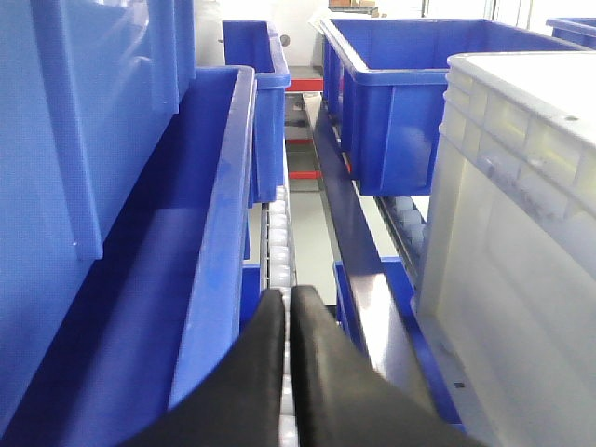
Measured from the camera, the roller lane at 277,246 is 518mm away.
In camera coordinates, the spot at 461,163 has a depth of 312mm.
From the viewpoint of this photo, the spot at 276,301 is 107mm away.
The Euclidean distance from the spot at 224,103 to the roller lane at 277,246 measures 170mm.
